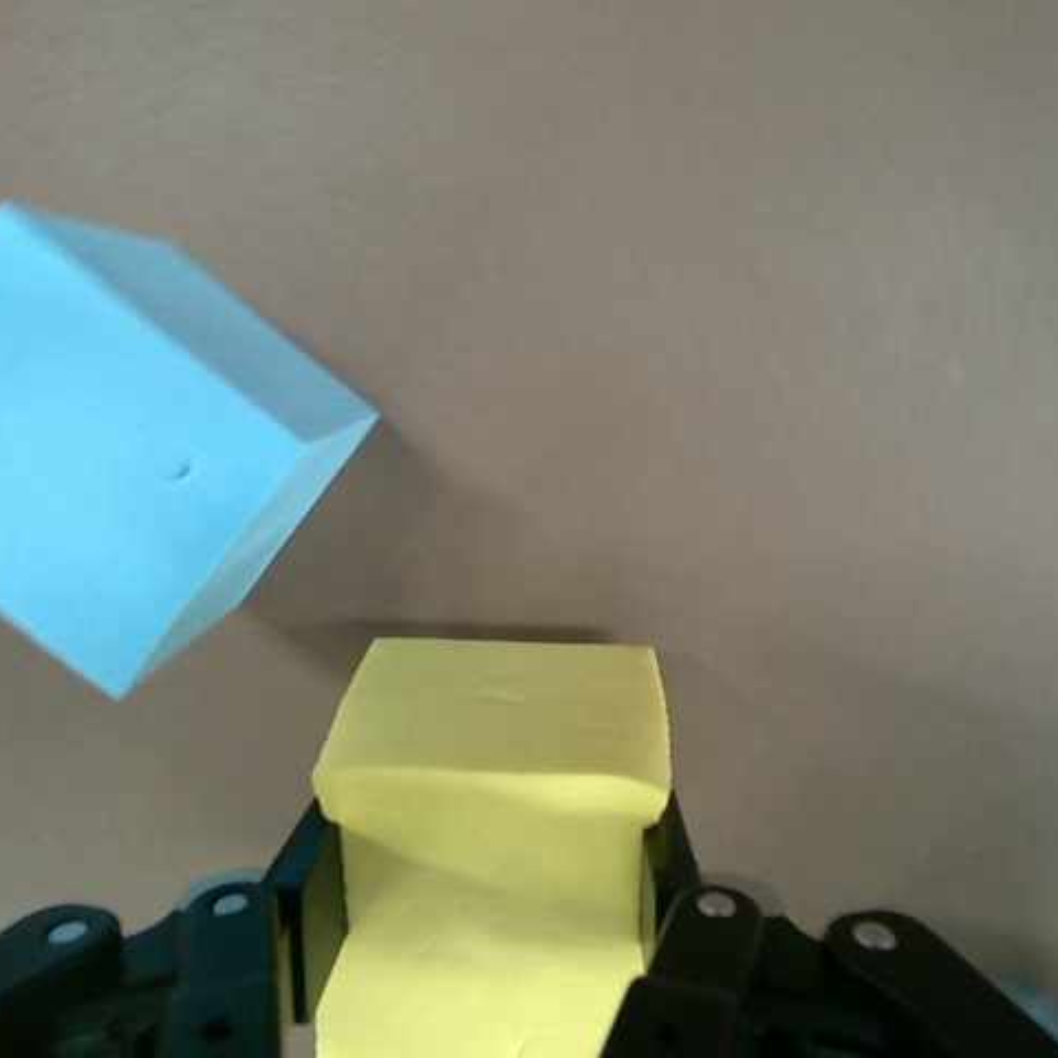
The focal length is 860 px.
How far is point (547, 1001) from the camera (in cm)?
14.9
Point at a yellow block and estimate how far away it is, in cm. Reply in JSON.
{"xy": [490, 776], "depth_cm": 13.6}
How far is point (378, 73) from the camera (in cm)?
18.3
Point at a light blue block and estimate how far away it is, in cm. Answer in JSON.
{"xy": [98, 446], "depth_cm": 14.2}
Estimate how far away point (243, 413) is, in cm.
14.0
